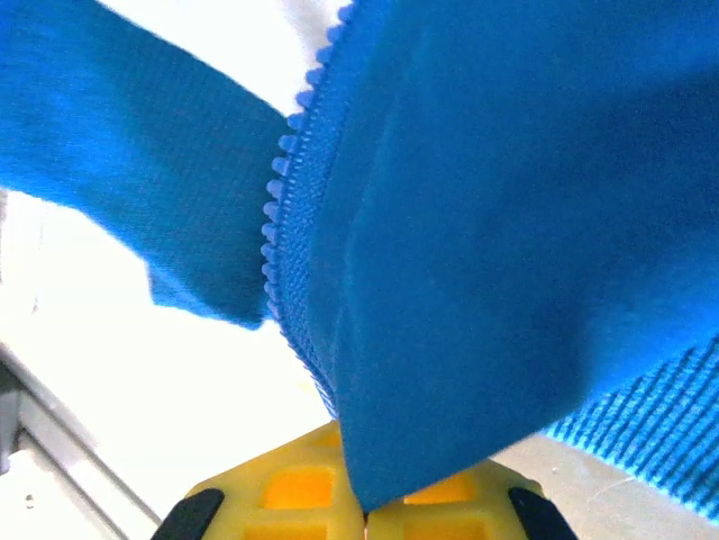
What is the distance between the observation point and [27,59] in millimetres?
108

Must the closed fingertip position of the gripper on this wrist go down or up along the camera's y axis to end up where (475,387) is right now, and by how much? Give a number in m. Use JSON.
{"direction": "up", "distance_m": 0.018}

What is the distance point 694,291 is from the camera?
62mm

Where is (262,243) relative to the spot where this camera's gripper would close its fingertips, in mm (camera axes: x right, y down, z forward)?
(-26, -43, 20)

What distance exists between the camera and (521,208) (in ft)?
0.251

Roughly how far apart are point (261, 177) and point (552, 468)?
0.310 feet

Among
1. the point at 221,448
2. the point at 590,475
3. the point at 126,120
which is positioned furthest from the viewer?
the point at 221,448

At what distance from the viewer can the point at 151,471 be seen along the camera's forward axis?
0.184 m

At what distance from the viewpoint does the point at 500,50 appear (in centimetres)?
7.4

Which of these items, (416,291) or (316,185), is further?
(316,185)

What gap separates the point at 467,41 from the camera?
7.7 cm

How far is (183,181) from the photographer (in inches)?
4.49

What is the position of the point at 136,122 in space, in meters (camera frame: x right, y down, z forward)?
(-0.057, -0.039, 0.112)

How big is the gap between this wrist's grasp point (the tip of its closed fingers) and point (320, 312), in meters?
0.029

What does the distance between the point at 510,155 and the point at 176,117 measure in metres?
0.083

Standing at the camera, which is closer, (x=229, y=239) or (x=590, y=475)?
(x=590, y=475)

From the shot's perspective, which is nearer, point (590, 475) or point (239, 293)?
point (590, 475)

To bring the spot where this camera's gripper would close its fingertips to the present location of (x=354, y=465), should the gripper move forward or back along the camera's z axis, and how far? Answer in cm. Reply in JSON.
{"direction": "back", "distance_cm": 2.6}

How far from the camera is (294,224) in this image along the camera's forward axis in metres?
0.103

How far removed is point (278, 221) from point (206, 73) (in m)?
0.043

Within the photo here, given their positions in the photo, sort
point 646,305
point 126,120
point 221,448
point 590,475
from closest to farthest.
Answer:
point 646,305 → point 590,475 → point 126,120 → point 221,448

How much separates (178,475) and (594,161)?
0.178m

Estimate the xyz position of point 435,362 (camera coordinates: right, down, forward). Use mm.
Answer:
(12, 14, 70)

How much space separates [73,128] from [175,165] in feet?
0.093

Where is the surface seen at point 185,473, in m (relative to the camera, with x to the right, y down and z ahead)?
(-0.067, 0.077, 0.170)

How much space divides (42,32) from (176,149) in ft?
0.135

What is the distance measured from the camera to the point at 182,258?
0.383 ft
